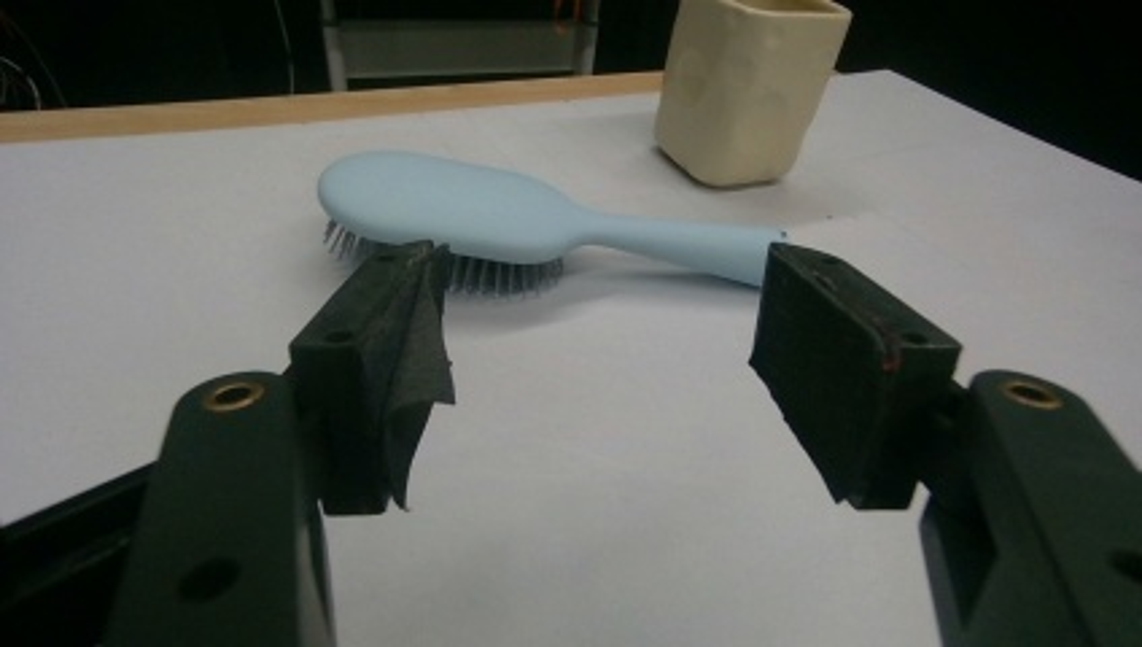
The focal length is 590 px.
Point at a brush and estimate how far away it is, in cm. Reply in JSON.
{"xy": [397, 195], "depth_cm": 25.2}
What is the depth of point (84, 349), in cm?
22.6
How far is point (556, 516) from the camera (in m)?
0.20
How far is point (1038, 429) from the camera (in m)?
0.07
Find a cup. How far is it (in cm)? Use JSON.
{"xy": [755, 47], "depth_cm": 32.0}
